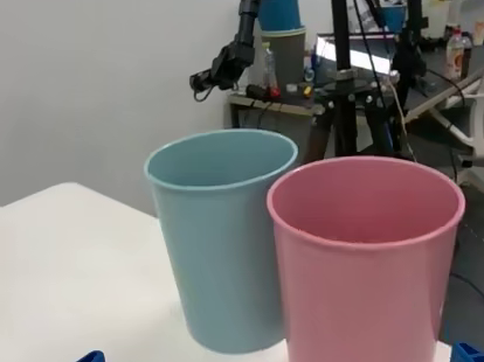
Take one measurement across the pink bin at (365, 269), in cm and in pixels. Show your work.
Physical size ≈ 14.0 cm
Edge pixels: (283, 304), (447, 282)
Size in the image = √((447 − 283)² + (304 − 282)²) = 165 px
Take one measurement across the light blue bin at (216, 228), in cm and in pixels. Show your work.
Physical size ≈ 26.1 cm
Edge pixels: (207, 347), (223, 131)
Size in the image = √((223 − 207)² + (347 − 131)²) = 217 px
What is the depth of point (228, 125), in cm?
205.3
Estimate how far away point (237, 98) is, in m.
2.005
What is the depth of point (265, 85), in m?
1.985
